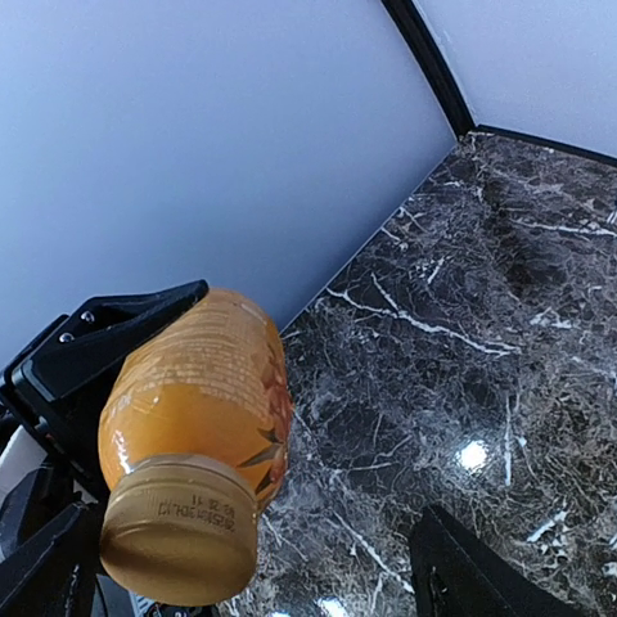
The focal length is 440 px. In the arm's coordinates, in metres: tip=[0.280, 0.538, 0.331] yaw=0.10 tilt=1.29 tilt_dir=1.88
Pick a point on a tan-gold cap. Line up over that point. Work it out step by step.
Tan-gold cap: at (180, 517)
Spot straight below the gripper: (257, 533)
Gap right in the picture ≈ -0.011 m
Gap up in the picture ≈ 0.002 m
Picture right, in the arm's axes = (cos(yaw), sin(yaw)) = (cos(0.10), sin(0.10)) = (0.995, 0.100)
Picture up, in the arm's axes = (-sin(yaw), cos(yaw)) = (-0.100, 0.995)
Move = gap right * picture right + gap up * picture up = -0.011 * (0.995, 0.100) + 0.002 * (-0.100, 0.995) = (-0.011, 0.001) m
Goal = tip + move = (0.280, 0.538) + (-0.011, 0.001) = (0.269, 0.539) m
Distance to move = sqrt((-0.011)^2 + 0.001^2) = 0.011 m
Lined up before the move (within 0.02 m)? 0.011 < 0.02, so yes
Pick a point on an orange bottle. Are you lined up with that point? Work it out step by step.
Orange bottle: at (194, 427)
Spot straight below the gripper: (257, 533)
Gap right in the picture ≈ -0.015 m
Gap up in the picture ≈ 0.031 m
Picture right, in the arm's axes = (cos(yaw), sin(yaw)) = (cos(0.10), sin(0.10)) = (0.995, 0.100)
Picture up, in the arm's axes = (-sin(yaw), cos(yaw)) = (-0.100, 0.995)
Move = gap right * picture right + gap up * picture up = -0.015 * (0.995, 0.100) + 0.031 * (-0.100, 0.995) = (-0.018, 0.029) m
Goal = tip + move = (0.280, 0.538) + (-0.018, 0.029) = (0.262, 0.567) m
Distance to move = sqrt((-0.018)^2 + 0.029^2) = 0.034 m
Lined up (within 0.02 m)? 0.034 >= 0.02, so no
